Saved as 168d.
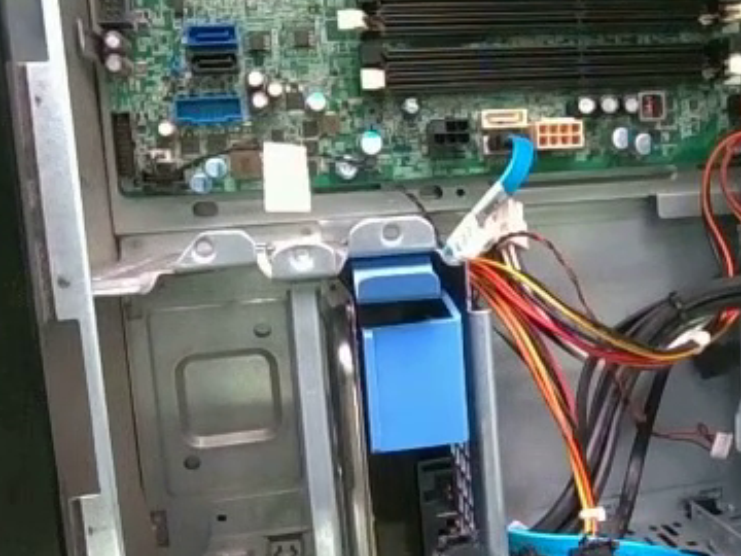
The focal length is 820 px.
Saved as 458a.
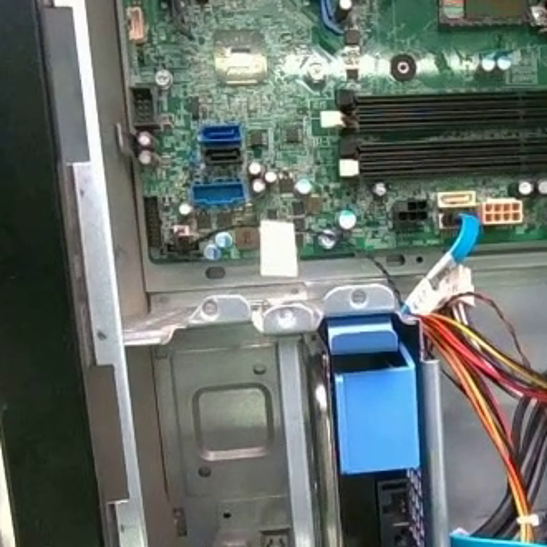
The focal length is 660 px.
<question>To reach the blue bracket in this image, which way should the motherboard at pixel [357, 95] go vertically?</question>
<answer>down</answer>
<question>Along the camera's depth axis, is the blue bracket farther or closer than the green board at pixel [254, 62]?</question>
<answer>closer</answer>
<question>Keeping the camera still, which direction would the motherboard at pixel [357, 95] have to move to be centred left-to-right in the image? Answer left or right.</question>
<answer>left</answer>
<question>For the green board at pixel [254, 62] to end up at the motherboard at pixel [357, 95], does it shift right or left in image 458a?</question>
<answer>right</answer>
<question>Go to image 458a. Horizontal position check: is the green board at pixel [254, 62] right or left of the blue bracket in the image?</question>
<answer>left</answer>
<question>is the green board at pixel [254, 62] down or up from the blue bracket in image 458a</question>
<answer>up</answer>
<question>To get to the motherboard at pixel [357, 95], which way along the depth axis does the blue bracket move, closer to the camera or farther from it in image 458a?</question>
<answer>farther</answer>
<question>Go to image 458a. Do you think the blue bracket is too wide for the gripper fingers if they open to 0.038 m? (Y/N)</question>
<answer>N</answer>
